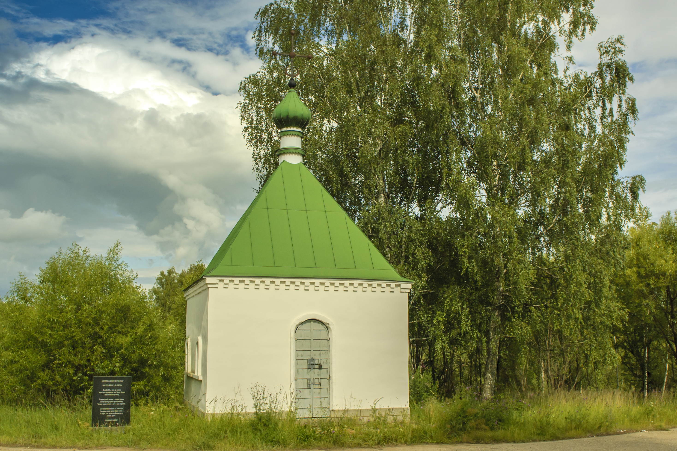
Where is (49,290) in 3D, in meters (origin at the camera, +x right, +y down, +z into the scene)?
(-6.90, 1.54, 12.27)

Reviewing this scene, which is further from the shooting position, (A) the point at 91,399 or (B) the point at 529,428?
(A) the point at 91,399

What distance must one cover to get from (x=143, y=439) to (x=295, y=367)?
9.97 ft

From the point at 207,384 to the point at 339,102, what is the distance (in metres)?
10.0

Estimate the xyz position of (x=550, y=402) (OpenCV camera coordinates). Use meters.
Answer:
(4.84, 4.06, 11.73)

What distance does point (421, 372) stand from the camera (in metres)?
15.7

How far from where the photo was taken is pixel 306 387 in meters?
10.2

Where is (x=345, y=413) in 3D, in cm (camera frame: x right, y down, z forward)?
(13, 374, 1020)

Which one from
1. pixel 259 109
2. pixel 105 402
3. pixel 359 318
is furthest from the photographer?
pixel 259 109

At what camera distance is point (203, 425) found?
8.82 m

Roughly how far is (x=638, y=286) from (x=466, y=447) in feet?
44.4

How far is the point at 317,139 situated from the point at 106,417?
10.5 meters

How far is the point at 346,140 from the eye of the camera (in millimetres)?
16641

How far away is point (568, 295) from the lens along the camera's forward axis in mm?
13141

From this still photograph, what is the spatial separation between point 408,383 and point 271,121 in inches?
451

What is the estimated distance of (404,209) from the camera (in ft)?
53.4

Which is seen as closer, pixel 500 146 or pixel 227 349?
pixel 227 349

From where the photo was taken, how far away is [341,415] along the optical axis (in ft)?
33.4

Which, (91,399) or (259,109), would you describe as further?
(259,109)

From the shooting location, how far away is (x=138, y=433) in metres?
8.61

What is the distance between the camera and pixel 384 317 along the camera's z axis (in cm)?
1094

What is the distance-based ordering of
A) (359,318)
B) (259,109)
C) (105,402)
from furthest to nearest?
1. (259,109)
2. (359,318)
3. (105,402)

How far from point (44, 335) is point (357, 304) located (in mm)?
7129
